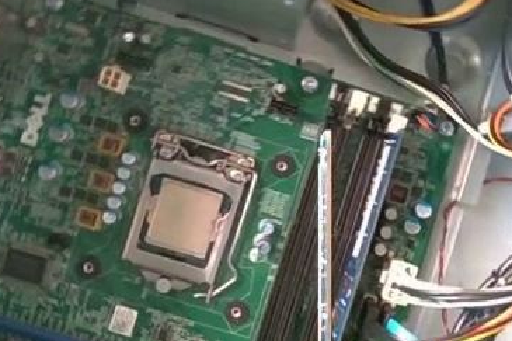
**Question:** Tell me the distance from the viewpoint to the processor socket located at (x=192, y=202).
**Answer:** 26.8 cm

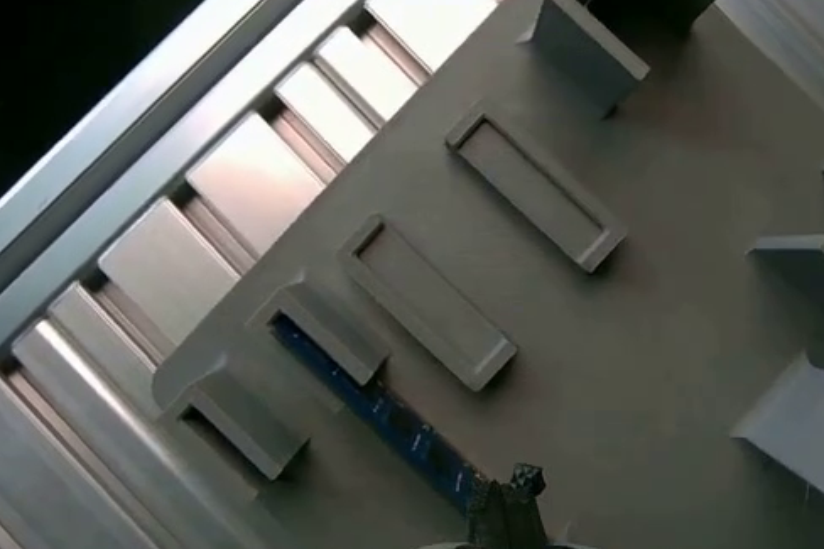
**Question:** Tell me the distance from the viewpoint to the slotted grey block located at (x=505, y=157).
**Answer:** 19.6 cm

